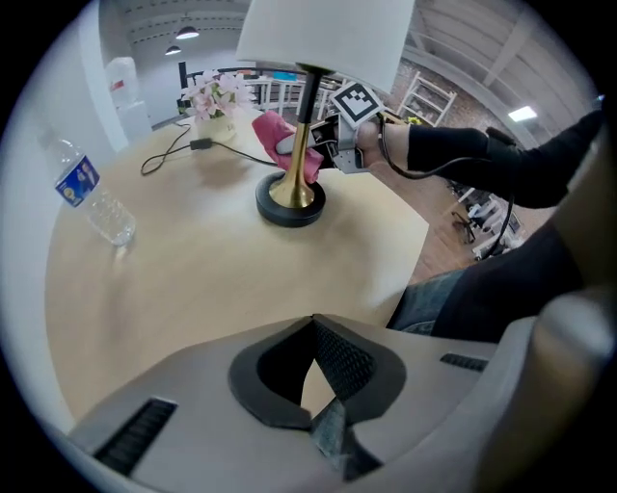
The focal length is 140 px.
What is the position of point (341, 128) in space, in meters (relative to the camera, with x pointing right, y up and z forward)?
(0.050, 0.181, 0.191)

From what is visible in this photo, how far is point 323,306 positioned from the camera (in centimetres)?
19.3

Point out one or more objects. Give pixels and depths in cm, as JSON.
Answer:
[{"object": "brass stem", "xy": [301, 144], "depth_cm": 17.4}]

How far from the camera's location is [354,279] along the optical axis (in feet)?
0.73

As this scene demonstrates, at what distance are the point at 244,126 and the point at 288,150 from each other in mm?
373

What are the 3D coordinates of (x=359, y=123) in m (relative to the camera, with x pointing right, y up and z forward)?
(0.075, 0.184, 0.179)

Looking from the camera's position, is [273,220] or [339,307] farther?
[273,220]

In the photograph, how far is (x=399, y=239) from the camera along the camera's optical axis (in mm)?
294

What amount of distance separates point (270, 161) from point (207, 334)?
0.37 metres

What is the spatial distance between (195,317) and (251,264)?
106 mm

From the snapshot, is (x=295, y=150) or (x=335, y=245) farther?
(x=335, y=245)

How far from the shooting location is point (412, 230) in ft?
1.06

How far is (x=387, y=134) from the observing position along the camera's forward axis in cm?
19.7

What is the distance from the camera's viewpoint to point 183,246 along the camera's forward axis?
18.5cm

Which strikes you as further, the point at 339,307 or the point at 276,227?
the point at 276,227

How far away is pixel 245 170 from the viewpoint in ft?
0.97

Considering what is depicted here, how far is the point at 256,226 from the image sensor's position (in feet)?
0.76

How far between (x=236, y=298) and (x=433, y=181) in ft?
13.00
